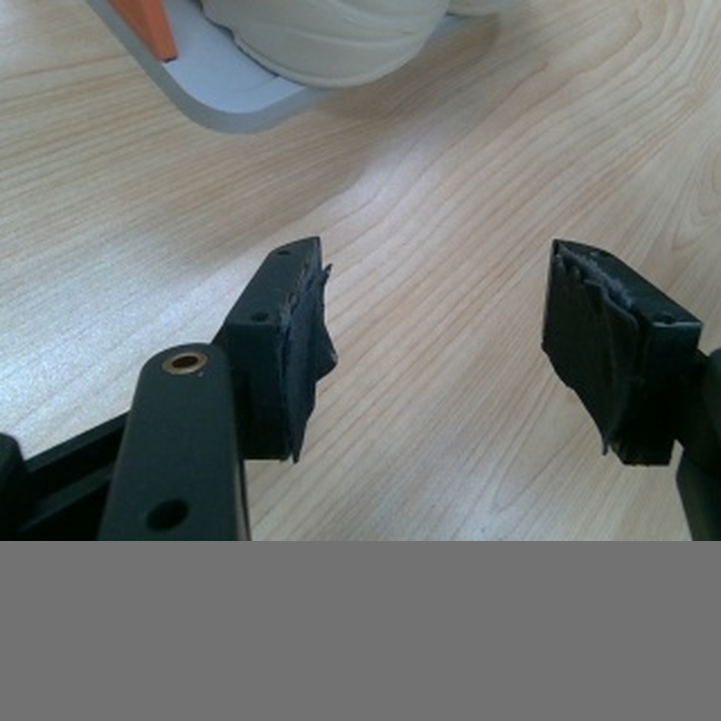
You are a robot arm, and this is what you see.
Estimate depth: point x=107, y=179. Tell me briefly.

It's 16.4cm away.

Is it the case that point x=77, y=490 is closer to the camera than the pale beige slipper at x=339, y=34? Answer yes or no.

yes

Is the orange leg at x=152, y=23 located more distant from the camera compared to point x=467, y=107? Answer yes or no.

no

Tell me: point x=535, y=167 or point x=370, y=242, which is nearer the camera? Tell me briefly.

Going with point x=370, y=242.

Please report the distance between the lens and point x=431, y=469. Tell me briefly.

It's roughly 16.8cm from the lens.

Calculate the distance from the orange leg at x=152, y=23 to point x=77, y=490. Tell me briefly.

About 15.3cm apart.

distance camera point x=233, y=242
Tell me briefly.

The depth is 17.2cm.

